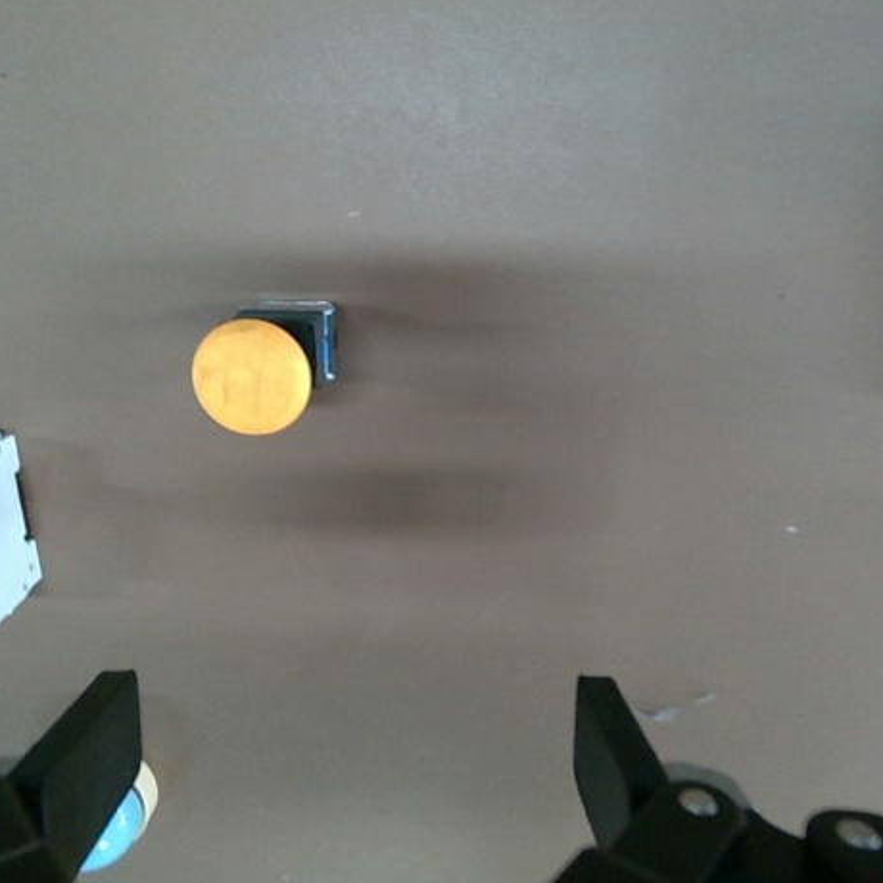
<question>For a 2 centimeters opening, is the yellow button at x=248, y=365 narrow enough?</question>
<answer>no</answer>
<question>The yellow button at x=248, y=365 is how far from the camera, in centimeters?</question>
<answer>24.1 centimeters</answer>
